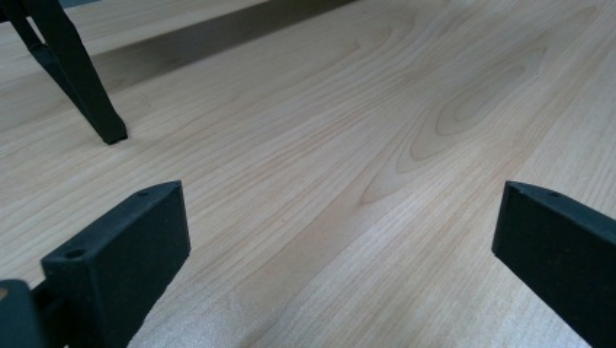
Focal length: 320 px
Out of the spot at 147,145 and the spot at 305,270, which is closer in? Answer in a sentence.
Between the spot at 147,145 and the spot at 305,270, the one more in the foreground is the spot at 305,270.
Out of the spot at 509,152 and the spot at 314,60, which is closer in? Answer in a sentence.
Between the spot at 509,152 and the spot at 314,60, the one more in the foreground is the spot at 509,152.
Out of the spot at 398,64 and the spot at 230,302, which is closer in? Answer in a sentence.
Between the spot at 398,64 and the spot at 230,302, the one more in the foreground is the spot at 230,302.
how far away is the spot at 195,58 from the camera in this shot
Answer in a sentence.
The spot at 195,58 has a depth from the camera of 260 millimetres.
